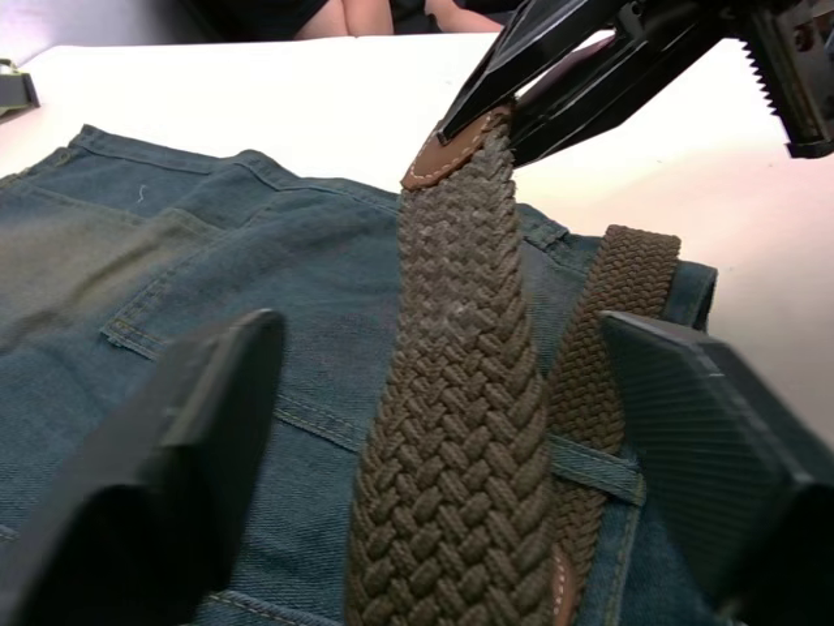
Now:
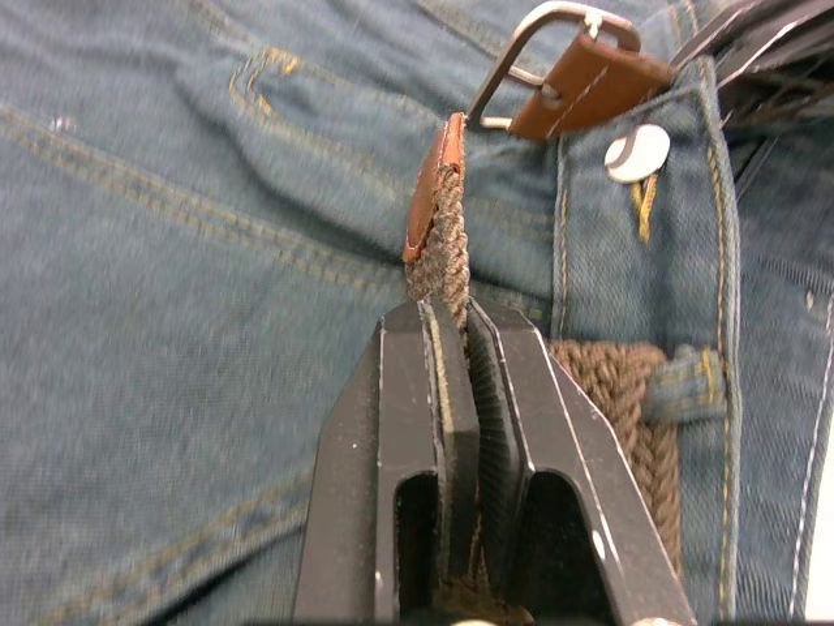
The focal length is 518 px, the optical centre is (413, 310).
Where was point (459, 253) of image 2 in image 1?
moved
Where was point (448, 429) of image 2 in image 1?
moved
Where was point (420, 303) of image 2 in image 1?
moved
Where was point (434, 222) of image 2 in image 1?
moved
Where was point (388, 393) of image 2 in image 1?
moved
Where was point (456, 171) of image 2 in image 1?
moved
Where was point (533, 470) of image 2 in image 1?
moved
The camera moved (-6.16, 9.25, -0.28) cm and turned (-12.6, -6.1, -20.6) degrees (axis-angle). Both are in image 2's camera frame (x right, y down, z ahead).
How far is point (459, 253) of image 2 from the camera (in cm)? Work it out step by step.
Same point in image 1: it moved, so can't triangulate
Estimated depth ~ 9.2 cm
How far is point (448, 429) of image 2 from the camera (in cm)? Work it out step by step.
Same point in image 1: it moved, so can't triangulate
Estimated depth ~ 6.2 cm
